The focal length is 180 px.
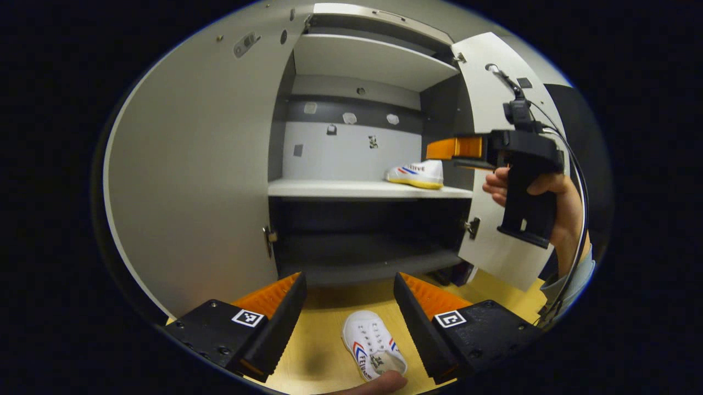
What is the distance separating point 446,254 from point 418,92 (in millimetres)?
651

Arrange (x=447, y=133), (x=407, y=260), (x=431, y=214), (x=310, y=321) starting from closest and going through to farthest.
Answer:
(x=310, y=321) < (x=407, y=260) < (x=447, y=133) < (x=431, y=214)

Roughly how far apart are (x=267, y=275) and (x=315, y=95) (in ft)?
1.87

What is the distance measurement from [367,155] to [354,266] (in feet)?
1.27

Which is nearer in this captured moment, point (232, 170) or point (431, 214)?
point (232, 170)

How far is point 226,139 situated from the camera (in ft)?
0.37

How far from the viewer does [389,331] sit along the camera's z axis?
0.25 metres

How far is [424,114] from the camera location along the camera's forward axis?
1.757 ft

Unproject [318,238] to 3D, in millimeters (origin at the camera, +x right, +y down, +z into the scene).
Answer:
(-91, 120, 472)

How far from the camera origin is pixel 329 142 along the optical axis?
51.8 cm

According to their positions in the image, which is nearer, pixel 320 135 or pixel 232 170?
pixel 232 170

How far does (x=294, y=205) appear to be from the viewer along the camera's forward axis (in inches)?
19.86

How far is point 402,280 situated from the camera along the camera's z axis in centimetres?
12.6

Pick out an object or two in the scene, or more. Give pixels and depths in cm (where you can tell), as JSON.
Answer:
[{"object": "shoe cabinet", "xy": [362, 164], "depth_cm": 55.7}, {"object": "yellow floor", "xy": [324, 334]}]

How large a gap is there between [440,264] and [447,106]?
50.6 cm

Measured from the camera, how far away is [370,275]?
1.000ft

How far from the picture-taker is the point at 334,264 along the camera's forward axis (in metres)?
0.34

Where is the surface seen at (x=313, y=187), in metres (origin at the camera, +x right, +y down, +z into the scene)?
(-0.059, -0.022, 0.269)
